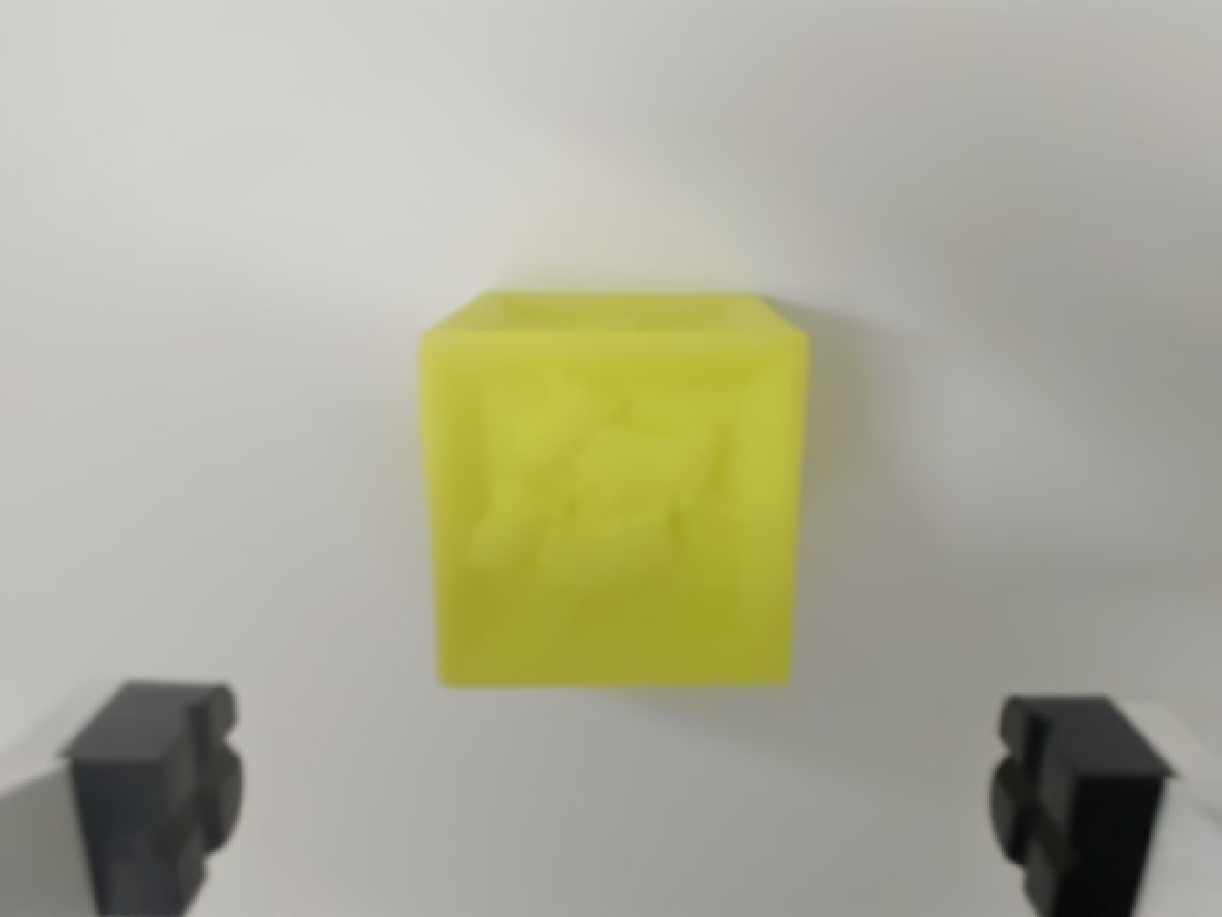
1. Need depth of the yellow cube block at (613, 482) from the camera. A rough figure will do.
14 cm
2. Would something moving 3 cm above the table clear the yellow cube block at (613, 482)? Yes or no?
no
